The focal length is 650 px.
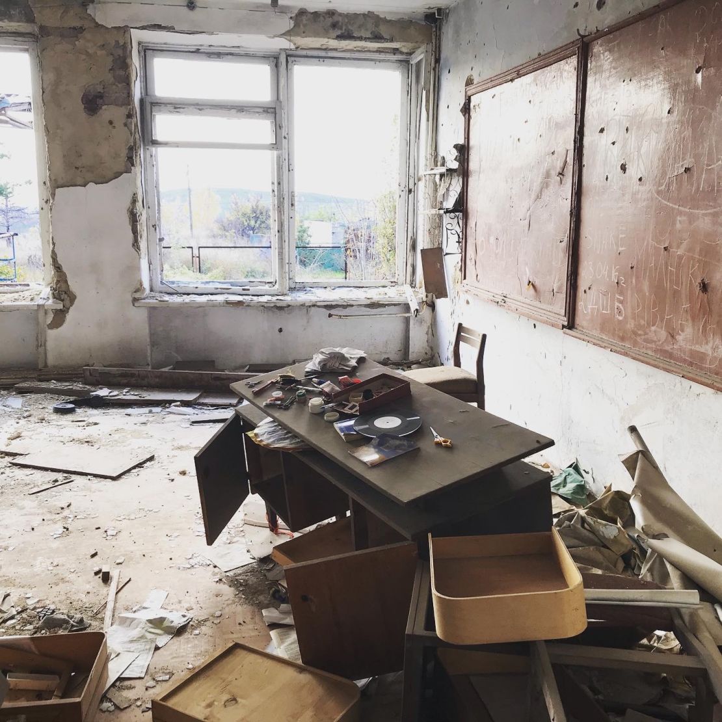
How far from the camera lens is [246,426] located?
9.52 ft

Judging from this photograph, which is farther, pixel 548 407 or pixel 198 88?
pixel 198 88

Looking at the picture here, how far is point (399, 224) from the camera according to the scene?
5.68 metres

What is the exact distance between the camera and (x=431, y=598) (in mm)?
1567

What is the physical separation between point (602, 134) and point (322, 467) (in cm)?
191

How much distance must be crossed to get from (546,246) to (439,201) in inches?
70.9

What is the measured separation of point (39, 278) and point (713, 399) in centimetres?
516

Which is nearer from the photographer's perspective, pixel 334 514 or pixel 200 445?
pixel 334 514

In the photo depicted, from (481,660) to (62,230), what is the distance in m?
4.72

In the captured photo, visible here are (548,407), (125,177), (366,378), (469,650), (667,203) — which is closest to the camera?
(469,650)

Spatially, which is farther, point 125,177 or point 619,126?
point 125,177

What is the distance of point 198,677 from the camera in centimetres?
187

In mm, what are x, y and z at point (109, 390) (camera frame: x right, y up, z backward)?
(-1926, -227, -4969)

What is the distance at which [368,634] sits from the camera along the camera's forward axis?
6.32 feet

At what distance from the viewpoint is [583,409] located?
3.20 metres

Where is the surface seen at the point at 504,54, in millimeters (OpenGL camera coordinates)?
(848, 1814, -3836)

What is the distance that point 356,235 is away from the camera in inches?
223

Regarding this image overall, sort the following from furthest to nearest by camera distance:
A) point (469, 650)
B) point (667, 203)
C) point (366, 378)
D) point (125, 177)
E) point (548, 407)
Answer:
point (125, 177) → point (548, 407) → point (366, 378) → point (667, 203) → point (469, 650)

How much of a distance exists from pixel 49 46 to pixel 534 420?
4401 millimetres

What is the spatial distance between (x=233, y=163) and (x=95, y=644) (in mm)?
4271

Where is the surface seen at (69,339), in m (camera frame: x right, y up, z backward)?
(-2.38, 0.17, -5.29)

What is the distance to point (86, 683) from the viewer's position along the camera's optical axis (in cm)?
182

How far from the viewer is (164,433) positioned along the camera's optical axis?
420cm
